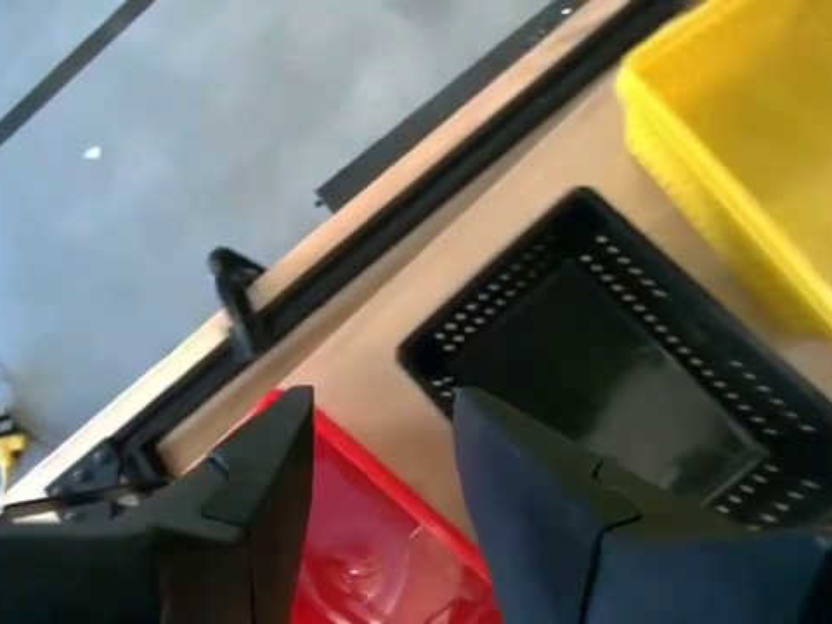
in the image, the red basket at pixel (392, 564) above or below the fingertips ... below
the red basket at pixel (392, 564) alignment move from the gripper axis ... 16 mm to the right; 179 mm down
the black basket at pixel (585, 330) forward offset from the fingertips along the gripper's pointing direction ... 188 mm
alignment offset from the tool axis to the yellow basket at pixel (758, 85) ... 203 mm to the right; 70 mm up
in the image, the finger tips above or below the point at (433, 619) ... above
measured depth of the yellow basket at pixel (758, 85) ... 286 mm
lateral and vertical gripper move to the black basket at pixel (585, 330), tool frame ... 120 mm to the right; 55 mm down
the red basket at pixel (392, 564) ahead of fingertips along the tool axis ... 149 mm
